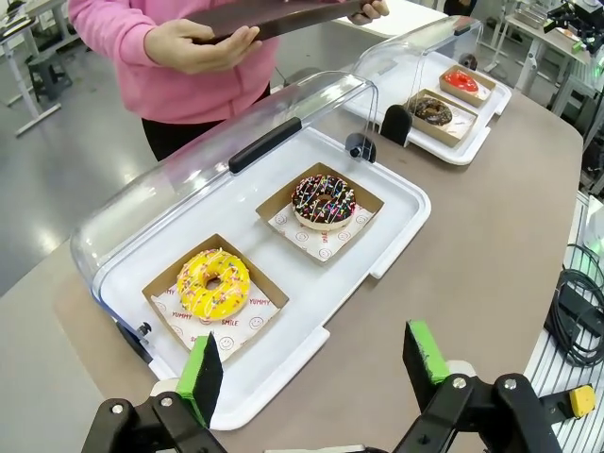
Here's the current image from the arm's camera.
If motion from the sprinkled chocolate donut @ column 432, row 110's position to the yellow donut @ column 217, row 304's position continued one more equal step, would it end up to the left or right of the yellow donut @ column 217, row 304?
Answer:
Left.
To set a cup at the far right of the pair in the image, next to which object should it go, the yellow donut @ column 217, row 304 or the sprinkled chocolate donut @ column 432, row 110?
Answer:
The sprinkled chocolate donut.
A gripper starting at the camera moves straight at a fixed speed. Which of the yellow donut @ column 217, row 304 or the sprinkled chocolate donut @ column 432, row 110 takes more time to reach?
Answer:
The sprinkled chocolate donut.
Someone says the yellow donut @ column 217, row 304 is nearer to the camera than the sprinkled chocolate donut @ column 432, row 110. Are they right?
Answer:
Yes.
